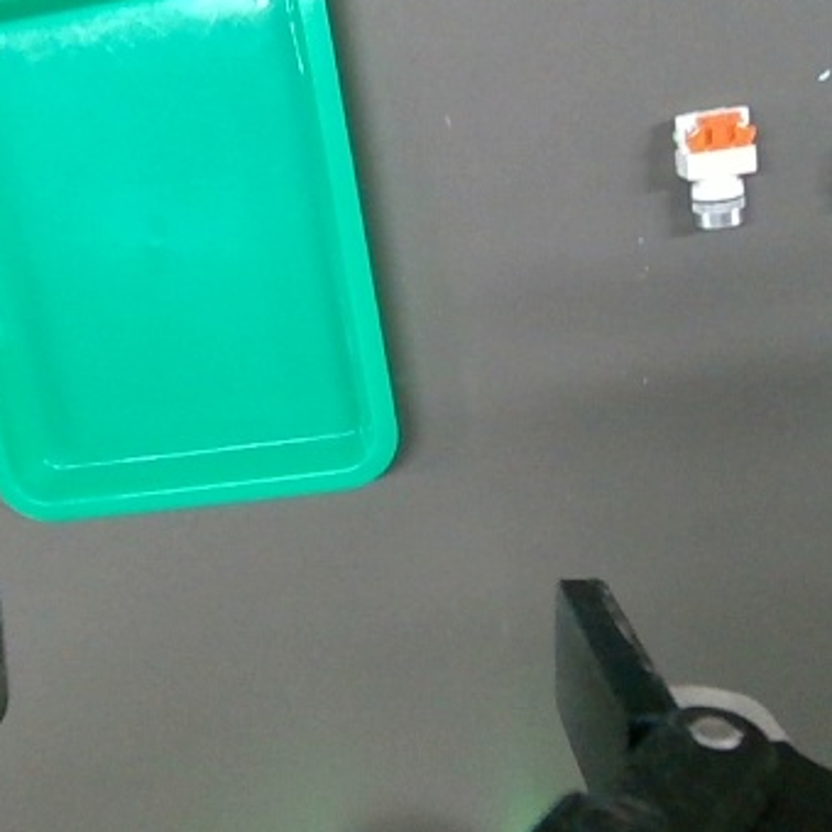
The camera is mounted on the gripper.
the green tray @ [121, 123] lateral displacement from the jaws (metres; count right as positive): -0.122
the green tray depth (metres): 0.564
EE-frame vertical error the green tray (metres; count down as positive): -0.124
